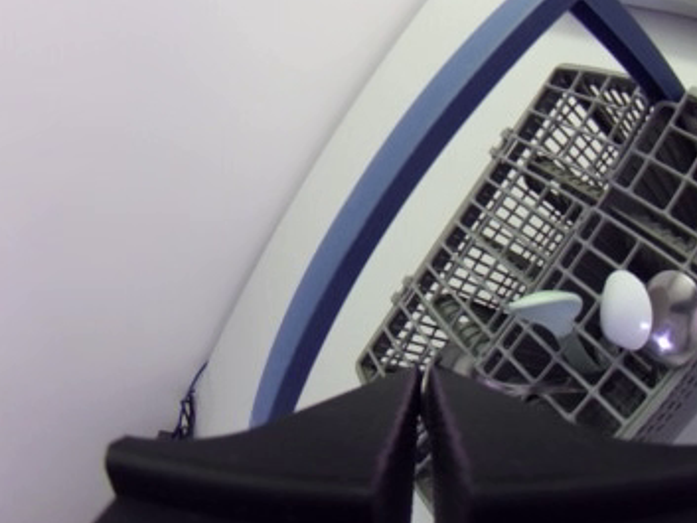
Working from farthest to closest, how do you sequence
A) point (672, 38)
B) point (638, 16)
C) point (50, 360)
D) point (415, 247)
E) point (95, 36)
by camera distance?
point (50, 360) > point (95, 36) > point (415, 247) > point (638, 16) > point (672, 38)

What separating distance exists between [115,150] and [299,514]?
0.701 meters

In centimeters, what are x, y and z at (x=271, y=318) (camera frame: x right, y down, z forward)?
(-11.8, 8.6, 66.9)

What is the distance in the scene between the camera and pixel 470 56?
0.378 ft

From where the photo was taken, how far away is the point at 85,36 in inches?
19.85

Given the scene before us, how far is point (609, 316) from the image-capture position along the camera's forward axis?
12.8 cm

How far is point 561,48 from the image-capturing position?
361 mm

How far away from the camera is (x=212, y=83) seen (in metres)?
0.611

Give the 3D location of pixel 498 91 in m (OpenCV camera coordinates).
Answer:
(0.149, -0.176, 0.417)

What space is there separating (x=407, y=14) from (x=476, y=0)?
16.1cm

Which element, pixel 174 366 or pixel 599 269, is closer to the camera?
pixel 599 269

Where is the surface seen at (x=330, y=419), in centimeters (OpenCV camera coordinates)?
(-0.3, 2.5, 6.7)

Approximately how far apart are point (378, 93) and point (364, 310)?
0.332 meters

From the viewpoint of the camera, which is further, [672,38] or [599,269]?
[672,38]

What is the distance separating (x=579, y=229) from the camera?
16.7 centimetres

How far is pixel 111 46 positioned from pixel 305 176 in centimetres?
38.8

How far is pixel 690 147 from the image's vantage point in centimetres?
14.2

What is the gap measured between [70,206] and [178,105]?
0.797ft

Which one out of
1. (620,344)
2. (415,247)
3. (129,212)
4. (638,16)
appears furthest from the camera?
(129,212)

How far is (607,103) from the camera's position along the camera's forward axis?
17.6 centimetres

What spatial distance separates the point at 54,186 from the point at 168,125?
0.714ft

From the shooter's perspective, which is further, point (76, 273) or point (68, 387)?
point (68, 387)

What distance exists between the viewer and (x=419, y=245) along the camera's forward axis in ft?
1.452
